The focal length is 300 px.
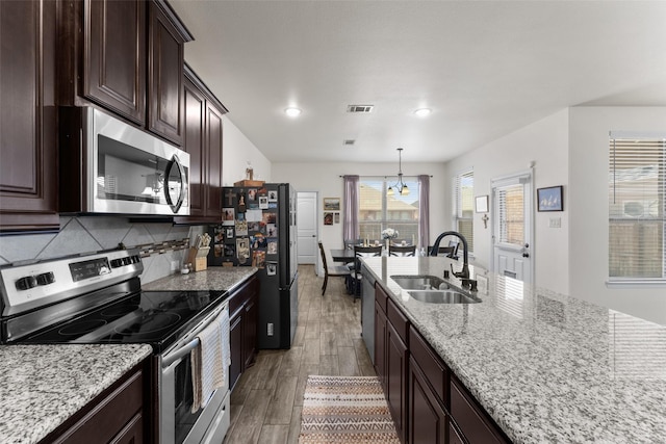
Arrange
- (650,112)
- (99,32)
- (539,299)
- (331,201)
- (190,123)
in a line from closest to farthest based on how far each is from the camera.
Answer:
(99,32), (539,299), (190,123), (650,112), (331,201)

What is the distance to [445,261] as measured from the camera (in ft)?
10.1

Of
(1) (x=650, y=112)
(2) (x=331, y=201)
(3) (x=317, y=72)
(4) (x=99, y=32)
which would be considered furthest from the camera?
(2) (x=331, y=201)

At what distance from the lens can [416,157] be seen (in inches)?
261

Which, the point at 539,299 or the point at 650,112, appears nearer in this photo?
the point at 539,299

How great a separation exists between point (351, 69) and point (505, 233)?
3818mm

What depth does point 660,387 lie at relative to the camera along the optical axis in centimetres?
77

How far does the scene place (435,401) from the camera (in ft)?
3.63

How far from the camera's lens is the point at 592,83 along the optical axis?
293cm

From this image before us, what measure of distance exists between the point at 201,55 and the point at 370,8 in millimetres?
1353

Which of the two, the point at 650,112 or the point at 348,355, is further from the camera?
the point at 650,112

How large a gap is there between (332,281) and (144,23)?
5549mm

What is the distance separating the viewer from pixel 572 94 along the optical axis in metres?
3.17

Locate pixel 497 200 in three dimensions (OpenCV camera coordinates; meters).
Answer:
(2.78, -0.37, 5.12)

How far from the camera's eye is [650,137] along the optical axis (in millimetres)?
3654

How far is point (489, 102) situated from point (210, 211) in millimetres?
3176

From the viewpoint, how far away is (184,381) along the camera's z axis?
1.34 m

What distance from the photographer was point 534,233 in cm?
419

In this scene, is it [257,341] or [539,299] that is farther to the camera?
[257,341]

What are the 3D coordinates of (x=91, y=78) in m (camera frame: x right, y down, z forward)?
(-0.90, -0.54, 1.13)

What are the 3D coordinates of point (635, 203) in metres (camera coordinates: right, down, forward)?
(3.64, -0.23, 3.65)

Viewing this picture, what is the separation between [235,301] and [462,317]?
5.17 ft

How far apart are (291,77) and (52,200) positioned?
2.17 metres
